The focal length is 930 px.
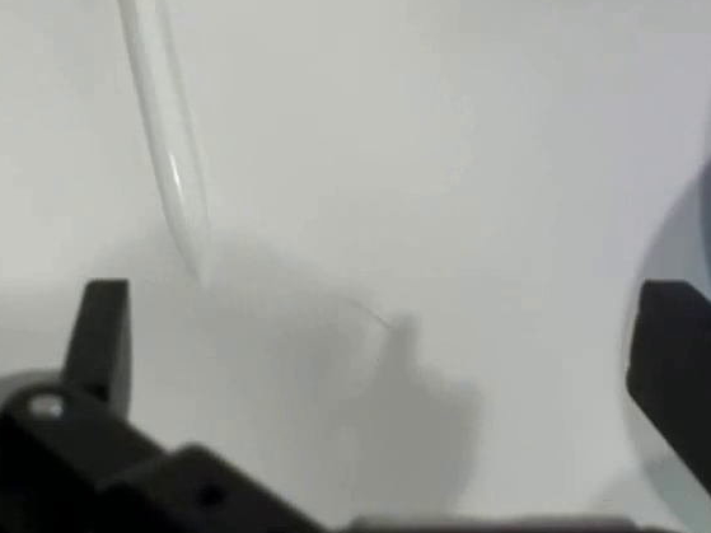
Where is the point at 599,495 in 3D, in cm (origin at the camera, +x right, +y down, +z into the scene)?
(7.6, 7.2, 31.9)

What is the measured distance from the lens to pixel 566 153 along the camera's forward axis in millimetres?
286

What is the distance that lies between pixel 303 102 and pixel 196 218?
0.05m

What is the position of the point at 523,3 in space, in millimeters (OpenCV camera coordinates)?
(47, -75, 271)

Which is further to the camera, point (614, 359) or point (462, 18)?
point (614, 359)

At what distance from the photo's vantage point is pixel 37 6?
24.6cm

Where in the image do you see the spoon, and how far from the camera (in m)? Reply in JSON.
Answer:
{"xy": [149, 37], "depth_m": 0.254}

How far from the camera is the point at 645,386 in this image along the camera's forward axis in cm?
16.4

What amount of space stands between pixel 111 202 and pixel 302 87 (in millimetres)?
65

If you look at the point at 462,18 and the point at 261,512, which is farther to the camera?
the point at 462,18

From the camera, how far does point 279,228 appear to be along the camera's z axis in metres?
0.28

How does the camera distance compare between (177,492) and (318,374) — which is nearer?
(177,492)

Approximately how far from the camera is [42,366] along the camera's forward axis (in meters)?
0.28

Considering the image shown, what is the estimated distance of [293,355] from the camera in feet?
0.95

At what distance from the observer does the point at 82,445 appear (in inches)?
3.88

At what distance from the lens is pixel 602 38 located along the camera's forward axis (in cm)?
27.8

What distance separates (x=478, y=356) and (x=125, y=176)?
0.398 ft
